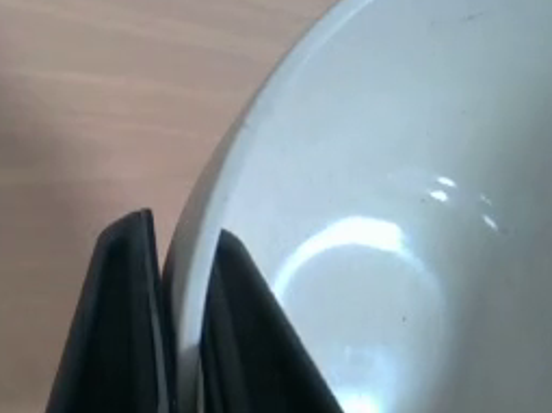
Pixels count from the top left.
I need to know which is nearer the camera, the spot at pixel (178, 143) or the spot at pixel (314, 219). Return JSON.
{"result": "spot at pixel (314, 219)"}
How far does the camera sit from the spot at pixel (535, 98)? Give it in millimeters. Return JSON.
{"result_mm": 162}
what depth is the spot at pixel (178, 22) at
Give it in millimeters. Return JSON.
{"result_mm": 329}
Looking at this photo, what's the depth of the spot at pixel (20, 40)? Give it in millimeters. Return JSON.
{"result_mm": 264}
